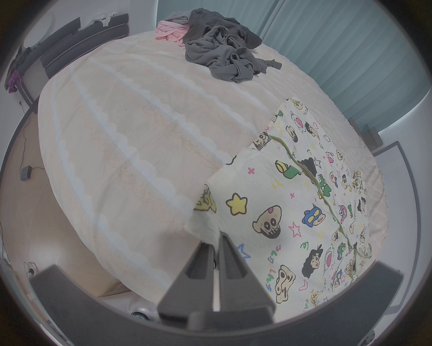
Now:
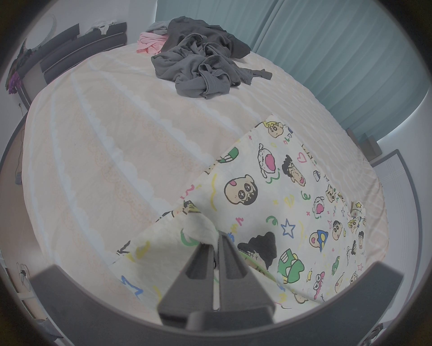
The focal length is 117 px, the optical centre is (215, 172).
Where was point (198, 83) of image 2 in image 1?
[232, 69]
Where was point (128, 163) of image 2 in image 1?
[190, 124]
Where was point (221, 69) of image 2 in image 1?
[247, 59]
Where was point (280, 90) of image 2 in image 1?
[290, 79]
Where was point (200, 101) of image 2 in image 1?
[233, 84]
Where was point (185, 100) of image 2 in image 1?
[221, 82]
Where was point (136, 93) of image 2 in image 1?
[177, 73]
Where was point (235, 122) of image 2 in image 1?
[262, 102]
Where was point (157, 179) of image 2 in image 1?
[217, 137]
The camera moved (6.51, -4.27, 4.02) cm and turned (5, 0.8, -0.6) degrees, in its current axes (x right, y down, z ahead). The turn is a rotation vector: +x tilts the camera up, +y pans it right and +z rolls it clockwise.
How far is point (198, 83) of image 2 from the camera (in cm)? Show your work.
Match in image 1: (232, 69)
Lens distortion: too large to triangulate
Depth by eye ≈ 17.4 cm
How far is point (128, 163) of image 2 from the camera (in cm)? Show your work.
Match in image 1: (190, 124)
Lens distortion: too large to triangulate
Depth by eye ≈ 11.6 cm
